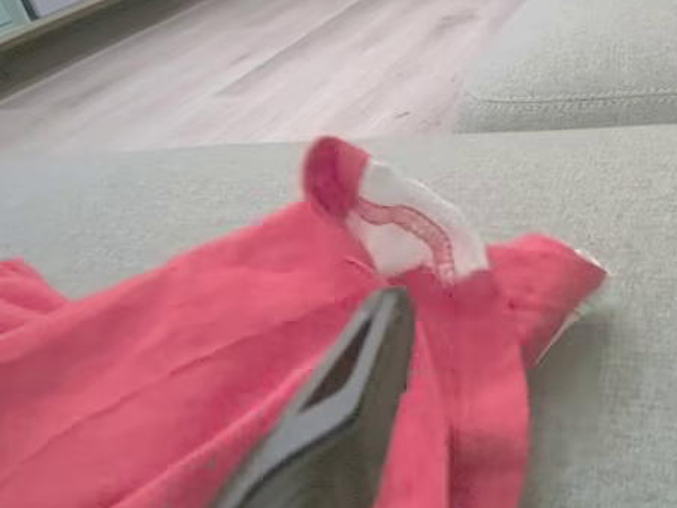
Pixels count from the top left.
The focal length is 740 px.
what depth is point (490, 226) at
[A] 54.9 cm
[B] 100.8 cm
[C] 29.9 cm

[C]

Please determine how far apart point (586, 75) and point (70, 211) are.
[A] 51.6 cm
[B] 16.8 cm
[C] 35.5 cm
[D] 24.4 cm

[C]

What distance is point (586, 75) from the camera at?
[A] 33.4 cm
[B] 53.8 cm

[B]

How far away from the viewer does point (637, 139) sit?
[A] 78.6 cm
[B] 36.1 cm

[B]

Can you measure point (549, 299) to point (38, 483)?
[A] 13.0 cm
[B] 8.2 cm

[A]

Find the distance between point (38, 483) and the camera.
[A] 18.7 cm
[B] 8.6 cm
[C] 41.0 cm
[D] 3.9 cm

[A]

